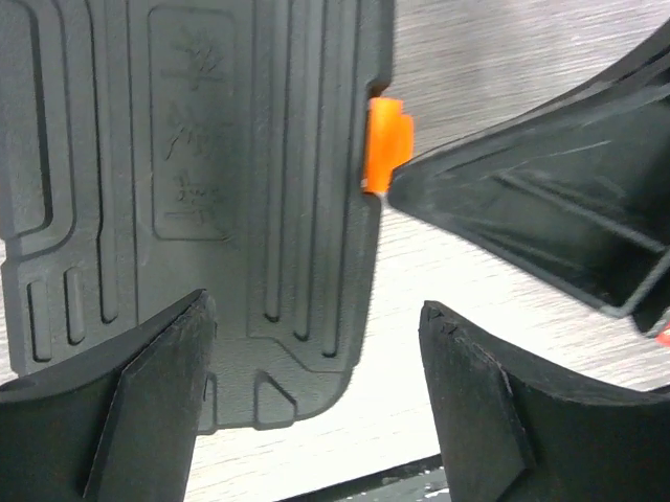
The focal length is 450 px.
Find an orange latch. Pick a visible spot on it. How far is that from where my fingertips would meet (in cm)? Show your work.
Where the fingertips would meet: pixel (315, 308), depth ≈ 14.9 cm
Orange latch: pixel (392, 126), depth ≈ 17.3 cm
Forward = object depth - fingertip depth = 17.3 - 14.9 = 2.4 cm
Right of the fingertips ≈ 2.9 cm
Down from the fingertips ≈ -6.7 cm
Distance = sqrt(forward^2 + right^2 + down^2) = sqrt(2.4^2 + 2.9^2 + (-6.7)^2) = 7.7 cm
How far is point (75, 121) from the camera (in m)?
0.150
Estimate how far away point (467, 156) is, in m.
0.138
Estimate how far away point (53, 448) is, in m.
0.060
